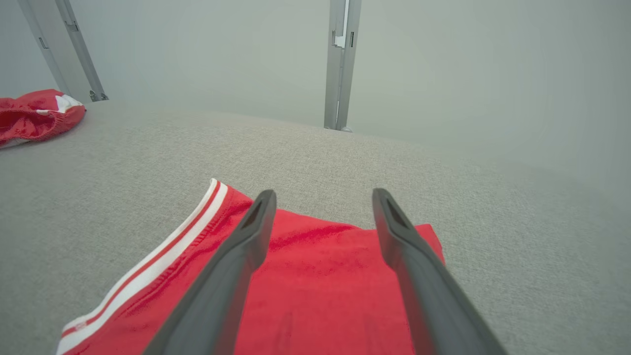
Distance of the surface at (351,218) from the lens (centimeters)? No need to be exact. about 25 centimeters
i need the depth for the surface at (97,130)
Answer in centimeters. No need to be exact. about 40 centimeters
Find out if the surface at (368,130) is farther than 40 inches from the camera no
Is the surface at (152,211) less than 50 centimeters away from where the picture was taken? yes
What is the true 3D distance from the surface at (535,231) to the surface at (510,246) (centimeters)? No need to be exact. about 5 centimeters
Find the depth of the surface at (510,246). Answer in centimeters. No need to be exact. about 23 centimeters
